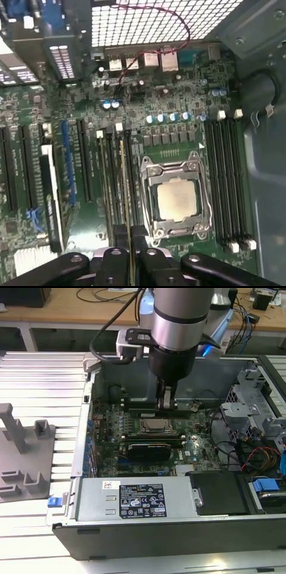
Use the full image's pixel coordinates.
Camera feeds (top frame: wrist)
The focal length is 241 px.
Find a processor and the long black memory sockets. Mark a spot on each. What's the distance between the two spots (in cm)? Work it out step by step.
Processor: at (177, 202), depth ~ 26.7 cm
Long black memory sockets: at (114, 178), depth ~ 26.7 cm
Gap across the image ~ 7.5 cm
Depth gap = 26.7 - 26.7 = 0.0 cm
Straight-line distance = sqrt(gap across the image**2 + depth gap**2) = sqrt(7.5**2 + 0.0**2) = 7.5 cm
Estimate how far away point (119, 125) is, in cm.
25.1
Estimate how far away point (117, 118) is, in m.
0.268
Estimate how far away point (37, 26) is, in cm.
15.3
